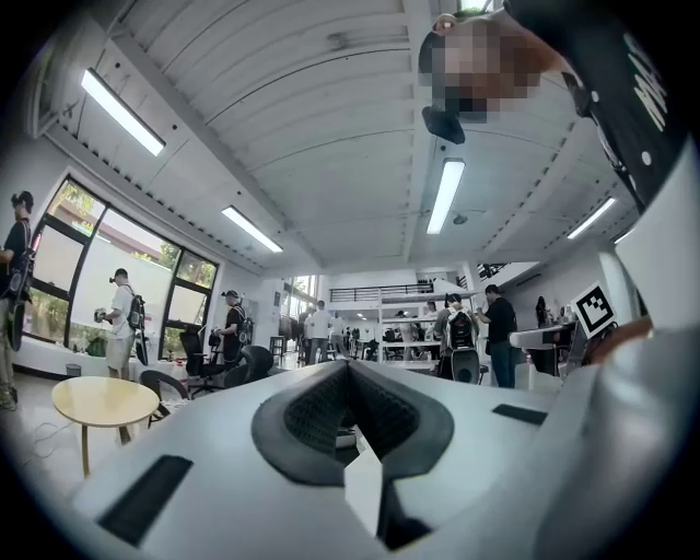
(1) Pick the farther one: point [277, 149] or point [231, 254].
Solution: Point [231, 254]
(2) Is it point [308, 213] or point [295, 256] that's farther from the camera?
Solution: Point [295, 256]
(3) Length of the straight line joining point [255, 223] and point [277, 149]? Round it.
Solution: ~1.4 m
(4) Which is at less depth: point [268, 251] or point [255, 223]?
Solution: Point [255, 223]
